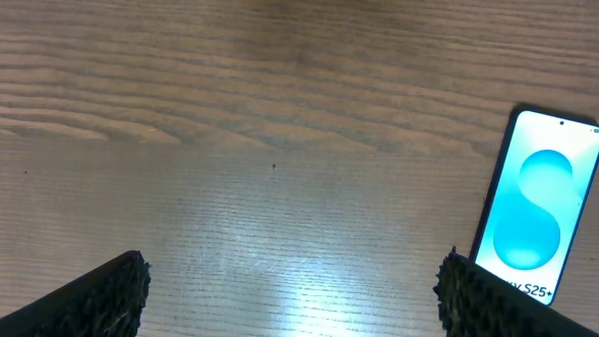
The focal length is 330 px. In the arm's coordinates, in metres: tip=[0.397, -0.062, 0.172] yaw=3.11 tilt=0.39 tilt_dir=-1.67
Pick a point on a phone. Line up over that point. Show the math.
Phone: pixel (554, 139)
Where the gripper would land: (288, 180)
Gap right in the picture ≈ 0.214 m
Gap up in the picture ≈ 0.036 m
Picture right, in the arm's axes = (cos(yaw), sin(yaw)) = (cos(3.11), sin(3.11)) = (-1.000, 0.032)
Picture up, in the arm's axes = (-sin(yaw), cos(yaw)) = (-0.032, -1.000)
Move = gap right × picture right + gap up × picture up = 0.214 × (-1.000, 0.032) + 0.036 × (-0.032, -1.000) = (-0.215, -0.029) m
Goal = tip + move = (0.397, -0.062) + (-0.215, -0.029) = (0.182, -0.091) m
Length of the move = √((-0.215)² + (-0.029)²) = 0.217 m
Lined up already (within 0.02 m)? 0.217 ≥ 0.02, so no
